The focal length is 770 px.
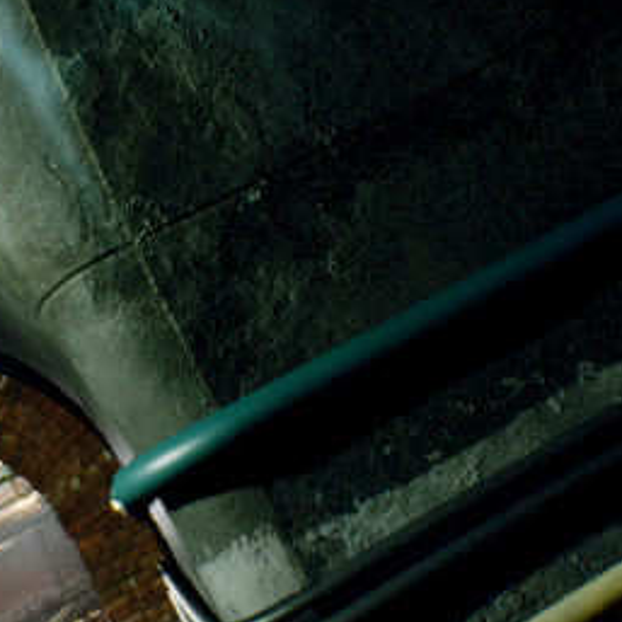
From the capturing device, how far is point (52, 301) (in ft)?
7.46

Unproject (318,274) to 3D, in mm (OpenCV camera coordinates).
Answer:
(4, -121, 2382)

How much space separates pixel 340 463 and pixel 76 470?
4.88 meters

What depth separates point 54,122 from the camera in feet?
7.02

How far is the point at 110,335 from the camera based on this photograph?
88.5 inches

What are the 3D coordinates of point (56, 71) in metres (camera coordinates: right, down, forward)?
(-0.75, -0.70, 2.12)

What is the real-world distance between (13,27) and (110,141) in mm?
422

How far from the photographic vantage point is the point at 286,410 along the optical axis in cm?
218

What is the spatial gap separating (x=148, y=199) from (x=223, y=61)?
0.48 metres

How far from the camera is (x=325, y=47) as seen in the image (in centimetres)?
240

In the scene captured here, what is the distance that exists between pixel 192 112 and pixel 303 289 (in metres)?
0.63

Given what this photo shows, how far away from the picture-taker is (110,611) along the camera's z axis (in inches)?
258

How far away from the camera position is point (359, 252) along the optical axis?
2.42 meters

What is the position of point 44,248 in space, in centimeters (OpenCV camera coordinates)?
(-81, -19, 221)

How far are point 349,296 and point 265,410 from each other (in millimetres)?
467

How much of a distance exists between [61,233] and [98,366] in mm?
415

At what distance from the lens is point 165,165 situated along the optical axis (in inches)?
89.3

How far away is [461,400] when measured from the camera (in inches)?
95.0
